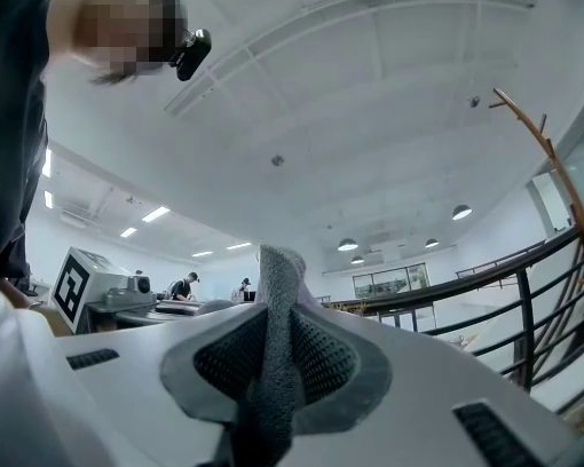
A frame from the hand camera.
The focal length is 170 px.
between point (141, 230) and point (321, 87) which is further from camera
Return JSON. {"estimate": "point (141, 230)"}
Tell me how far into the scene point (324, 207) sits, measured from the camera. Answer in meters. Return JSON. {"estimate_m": 5.06}
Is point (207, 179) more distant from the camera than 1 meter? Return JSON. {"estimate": true}
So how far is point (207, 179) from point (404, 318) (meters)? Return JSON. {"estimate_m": 8.62}
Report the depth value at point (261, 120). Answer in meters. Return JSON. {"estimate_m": 2.45}
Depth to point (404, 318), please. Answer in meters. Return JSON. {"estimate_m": 6.43}
